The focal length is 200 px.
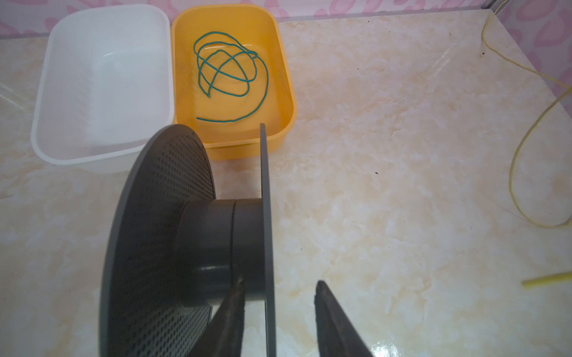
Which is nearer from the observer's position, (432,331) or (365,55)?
(432,331)

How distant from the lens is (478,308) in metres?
0.270

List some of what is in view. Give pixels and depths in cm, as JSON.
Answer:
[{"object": "white tub", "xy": [101, 77], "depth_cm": 34.0}, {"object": "grey spool", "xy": [205, 240], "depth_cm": 11.7}]

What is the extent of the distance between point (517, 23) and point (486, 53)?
175 millimetres

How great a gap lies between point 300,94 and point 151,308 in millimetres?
350

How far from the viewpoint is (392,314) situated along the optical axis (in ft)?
0.851

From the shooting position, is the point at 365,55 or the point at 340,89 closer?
the point at 340,89

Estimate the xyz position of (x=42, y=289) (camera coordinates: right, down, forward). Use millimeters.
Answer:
(-285, 125, 241)

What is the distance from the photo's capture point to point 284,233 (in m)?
0.282

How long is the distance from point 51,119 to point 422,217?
1.737 ft

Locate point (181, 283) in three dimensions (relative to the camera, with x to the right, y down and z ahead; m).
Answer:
(-0.056, 0.057, 0.115)

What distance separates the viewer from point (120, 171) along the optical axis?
0.284m

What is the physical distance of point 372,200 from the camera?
30.8 cm

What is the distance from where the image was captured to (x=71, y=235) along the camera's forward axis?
262 millimetres

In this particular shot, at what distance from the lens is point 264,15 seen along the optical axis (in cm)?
33.4

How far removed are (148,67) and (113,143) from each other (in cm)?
14.3

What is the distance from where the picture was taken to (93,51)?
33.2 cm

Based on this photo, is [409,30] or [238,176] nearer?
[238,176]
